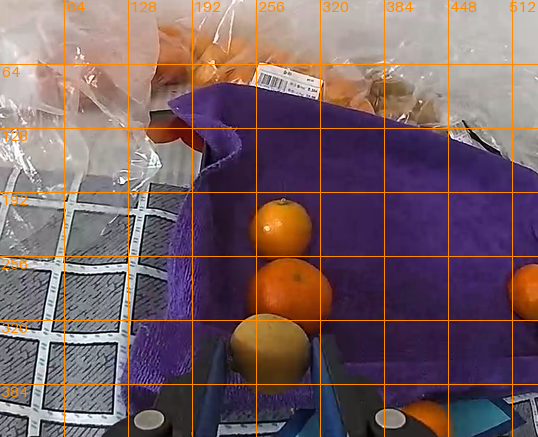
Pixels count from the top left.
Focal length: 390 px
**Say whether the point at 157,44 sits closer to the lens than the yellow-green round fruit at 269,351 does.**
no

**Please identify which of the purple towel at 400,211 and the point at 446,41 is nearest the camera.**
the purple towel at 400,211

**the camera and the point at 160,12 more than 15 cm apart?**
yes

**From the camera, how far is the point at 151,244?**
20.5 cm

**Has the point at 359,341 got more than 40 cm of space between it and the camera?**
no

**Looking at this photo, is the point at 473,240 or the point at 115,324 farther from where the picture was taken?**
the point at 473,240

